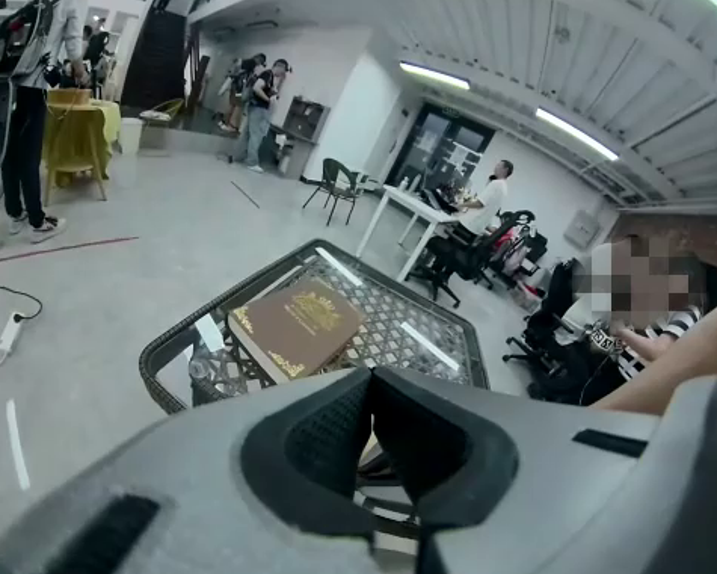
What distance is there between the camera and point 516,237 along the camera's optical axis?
2.997m

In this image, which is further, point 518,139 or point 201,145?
point 518,139

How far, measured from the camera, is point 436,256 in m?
2.140

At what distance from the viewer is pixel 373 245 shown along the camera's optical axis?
2681 millimetres

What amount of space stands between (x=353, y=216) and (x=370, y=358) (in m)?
2.952

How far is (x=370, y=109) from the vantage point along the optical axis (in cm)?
337.2

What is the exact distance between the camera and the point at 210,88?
324.7 centimetres

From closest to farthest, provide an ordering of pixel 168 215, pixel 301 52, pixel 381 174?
1. pixel 168 215
2. pixel 301 52
3. pixel 381 174

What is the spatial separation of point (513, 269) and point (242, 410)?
13.560ft

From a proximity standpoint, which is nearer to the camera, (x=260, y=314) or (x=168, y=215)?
(x=260, y=314)

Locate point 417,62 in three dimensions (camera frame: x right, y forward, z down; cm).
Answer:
(98.4, 266.1, -375.4)

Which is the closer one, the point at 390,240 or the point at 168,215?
the point at 168,215

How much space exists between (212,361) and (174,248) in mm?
1414

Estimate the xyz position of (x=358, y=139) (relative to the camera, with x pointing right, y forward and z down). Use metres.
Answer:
(-0.016, 3.713, -2.755)

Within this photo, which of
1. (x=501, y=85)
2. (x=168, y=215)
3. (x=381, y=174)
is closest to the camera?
(x=168, y=215)

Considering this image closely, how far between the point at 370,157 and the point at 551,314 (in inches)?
166.31

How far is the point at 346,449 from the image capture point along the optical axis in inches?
3.32

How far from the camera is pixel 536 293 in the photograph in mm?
3269

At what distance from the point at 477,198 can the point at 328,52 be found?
11.556 feet

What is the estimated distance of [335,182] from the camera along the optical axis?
2665 mm

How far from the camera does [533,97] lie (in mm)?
2019

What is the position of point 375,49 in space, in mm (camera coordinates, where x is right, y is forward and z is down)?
(239, 2479, -3803)

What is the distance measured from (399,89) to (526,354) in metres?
4.930
